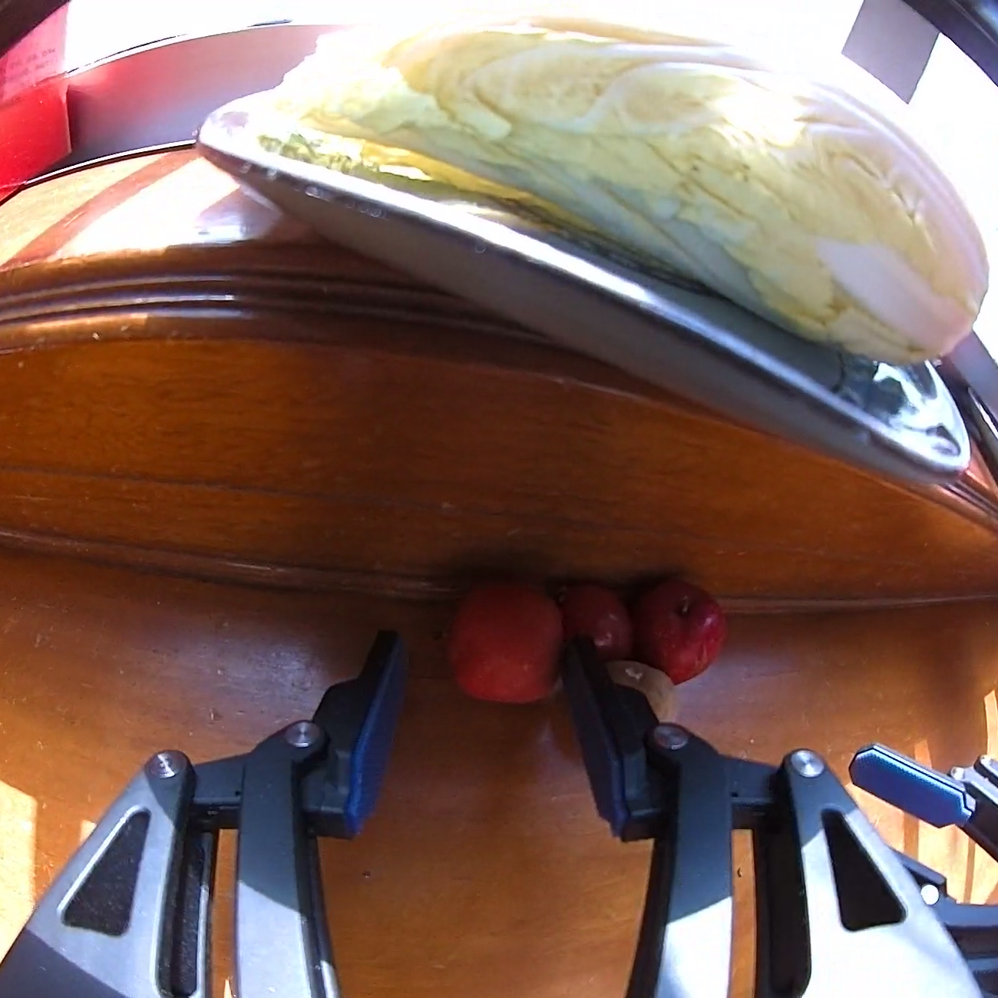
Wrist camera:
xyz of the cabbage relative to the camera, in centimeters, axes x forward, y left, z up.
(4.2, -4.2, 4.6)

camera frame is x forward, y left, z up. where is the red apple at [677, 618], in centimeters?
(12.6, -5.7, -2.7)

